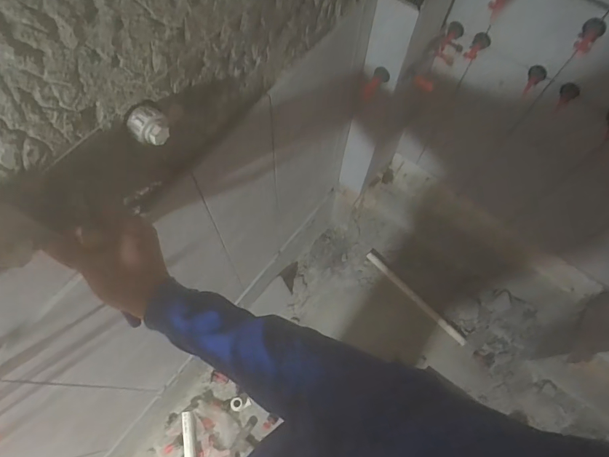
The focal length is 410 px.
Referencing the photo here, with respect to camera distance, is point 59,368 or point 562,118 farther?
point 562,118

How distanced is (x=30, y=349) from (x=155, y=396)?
636 millimetres

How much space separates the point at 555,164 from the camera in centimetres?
100.7

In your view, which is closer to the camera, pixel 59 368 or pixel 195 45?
pixel 195 45

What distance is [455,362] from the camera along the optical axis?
139.7cm

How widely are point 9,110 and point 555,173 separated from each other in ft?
3.652

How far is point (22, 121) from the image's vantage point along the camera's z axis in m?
0.305

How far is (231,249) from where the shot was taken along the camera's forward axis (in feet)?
2.661

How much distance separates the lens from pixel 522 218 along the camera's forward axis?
1126mm

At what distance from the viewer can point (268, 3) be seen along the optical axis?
0.463 metres

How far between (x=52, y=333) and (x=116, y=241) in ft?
0.617

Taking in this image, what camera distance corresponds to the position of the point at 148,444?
4.152 ft

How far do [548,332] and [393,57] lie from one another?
44.98 inches

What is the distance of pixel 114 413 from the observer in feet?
2.718

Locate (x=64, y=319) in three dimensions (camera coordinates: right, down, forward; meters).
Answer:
(-0.273, 0.103, 0.467)

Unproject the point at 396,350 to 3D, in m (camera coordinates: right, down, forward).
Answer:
(0.321, 0.424, 1.427)

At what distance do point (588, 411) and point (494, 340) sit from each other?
34.3cm

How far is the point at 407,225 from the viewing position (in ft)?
5.002

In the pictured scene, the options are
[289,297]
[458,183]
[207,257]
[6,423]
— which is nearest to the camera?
[6,423]

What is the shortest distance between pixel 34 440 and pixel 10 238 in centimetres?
41.3

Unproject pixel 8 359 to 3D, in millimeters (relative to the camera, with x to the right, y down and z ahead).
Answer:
(-314, 139, 436)

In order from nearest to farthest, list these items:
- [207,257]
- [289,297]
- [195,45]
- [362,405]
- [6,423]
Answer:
1. [362,405]
2. [195,45]
3. [6,423]
4. [207,257]
5. [289,297]

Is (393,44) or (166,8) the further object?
(393,44)
